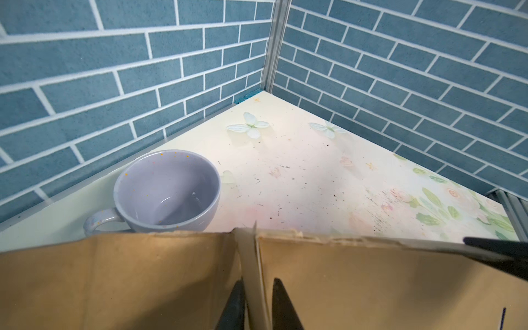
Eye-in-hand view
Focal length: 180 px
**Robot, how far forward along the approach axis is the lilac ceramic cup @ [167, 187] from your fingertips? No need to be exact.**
roughly 18cm

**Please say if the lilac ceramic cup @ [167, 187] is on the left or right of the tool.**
left

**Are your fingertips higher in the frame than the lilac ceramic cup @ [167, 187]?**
no

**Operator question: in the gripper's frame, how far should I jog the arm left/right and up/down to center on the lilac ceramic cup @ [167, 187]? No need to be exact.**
left: 14cm and down: 5cm

